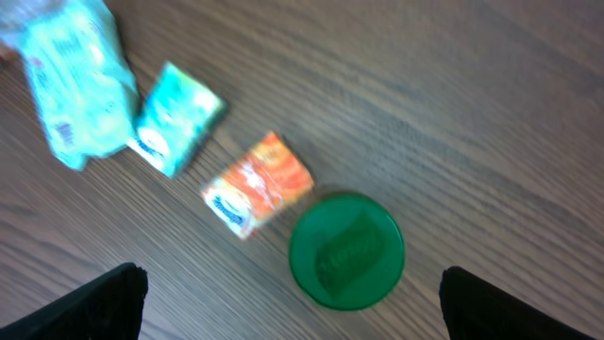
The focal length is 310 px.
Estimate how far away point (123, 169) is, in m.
0.265
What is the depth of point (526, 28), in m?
0.244
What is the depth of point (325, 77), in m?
0.253
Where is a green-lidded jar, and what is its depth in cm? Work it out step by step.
Location: (346, 245)
Opposite edges: (305, 211), (387, 293)
Size in the image = √((387 - 305)² + (293 - 211)²) = 116 px
Real size ≈ 6.4 cm
Distance = focal length · real size / size in the image = 310 · 6.4 / 116 = 17.1 cm
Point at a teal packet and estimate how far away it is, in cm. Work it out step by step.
Location: (183, 109)
Opposite edges: (145, 158), (198, 82)
Size in the image = √((198 - 145)² + (158 - 82)²) = 93 px
Real size ≈ 7.2 cm
Distance = focal length · real size / size in the image = 310 · 7.2 / 93 = 24.0 cm
